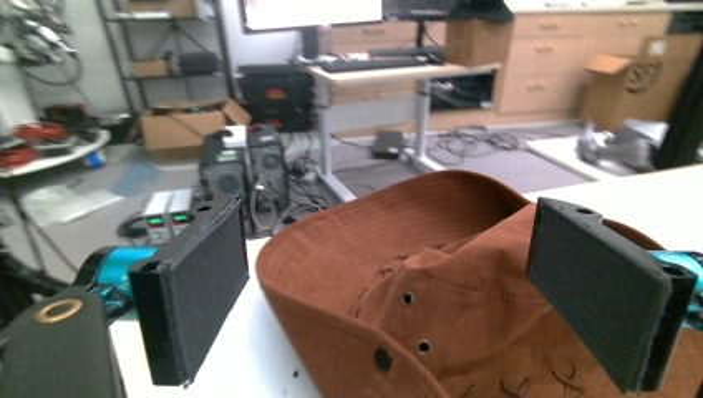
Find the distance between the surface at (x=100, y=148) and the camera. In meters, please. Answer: 2.43
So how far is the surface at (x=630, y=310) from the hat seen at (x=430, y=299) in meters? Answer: 0.14
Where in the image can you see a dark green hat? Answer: Can't see any dark green hat
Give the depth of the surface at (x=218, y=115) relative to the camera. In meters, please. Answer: 2.27
